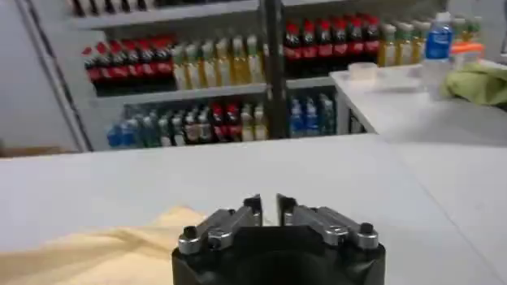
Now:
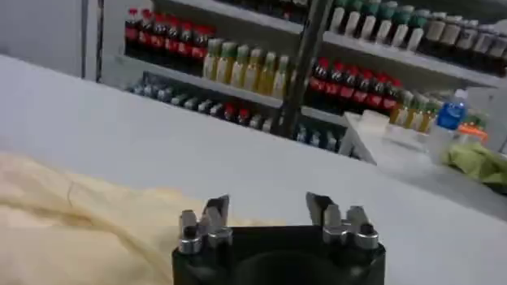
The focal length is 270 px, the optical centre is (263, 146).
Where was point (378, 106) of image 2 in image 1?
[362, 52]
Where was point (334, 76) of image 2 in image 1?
[308, 38]
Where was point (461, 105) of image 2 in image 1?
[445, 28]
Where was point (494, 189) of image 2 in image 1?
[505, 108]
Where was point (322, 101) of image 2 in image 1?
[304, 69]
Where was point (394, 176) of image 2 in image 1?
[396, 137]
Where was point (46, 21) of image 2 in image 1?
[15, 88]
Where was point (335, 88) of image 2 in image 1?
[312, 51]
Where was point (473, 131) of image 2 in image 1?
[467, 48]
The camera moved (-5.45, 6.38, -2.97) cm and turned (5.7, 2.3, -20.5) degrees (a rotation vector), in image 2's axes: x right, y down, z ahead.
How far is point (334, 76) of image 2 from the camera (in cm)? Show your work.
In image 1: (308, 38)
Lens distortion: small
With the camera's turn undone = (308, 38) rotated by (-5.7, -2.3, 20.5) degrees = (325, 88)
Shift in y = 88 − 76 = 12 px
Pixels from centre = 88 − 146 = -58 px
Depth = (focal length × move down − pixels from centre × move ahead) / shift = (270 × 6.38 − (-58) × (-2.97)) / 12 = (1722.6 − 172.26) / 12 = 1550.34 / 12 = 129.2 cm
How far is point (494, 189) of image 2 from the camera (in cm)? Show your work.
In image 1: (505, 108)
Lens distortion: small
With the camera's turn undone = (505, 108) rotated by (-5.7, -2.3, 20.5) degrees = (481, 218)
Shift in y = 218 − 189 = 29 px
Pixels from centre = 218 − 146 = 72 px
Depth = (focal length × move down − pixels from centre × move ahead) / shift = (270 × 6.38 − 72 × (-2.97)) / 29 = (1722.6 − (-213.84)) / 29 = 1936.44 / 29 = 66.8 cm
